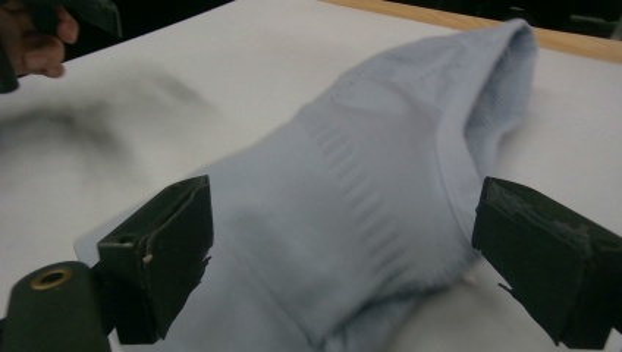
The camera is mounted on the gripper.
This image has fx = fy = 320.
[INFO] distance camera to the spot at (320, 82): 33.1 cm
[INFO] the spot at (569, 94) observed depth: 26.1 cm
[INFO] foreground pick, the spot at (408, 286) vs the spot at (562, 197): the spot at (408, 286)
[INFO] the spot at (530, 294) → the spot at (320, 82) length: 28.8 cm
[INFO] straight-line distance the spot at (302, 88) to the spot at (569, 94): 23.2 cm
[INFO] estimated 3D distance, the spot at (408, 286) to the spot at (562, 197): 13.2 cm
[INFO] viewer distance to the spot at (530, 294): 7.4 cm
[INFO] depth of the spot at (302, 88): 32.6 cm
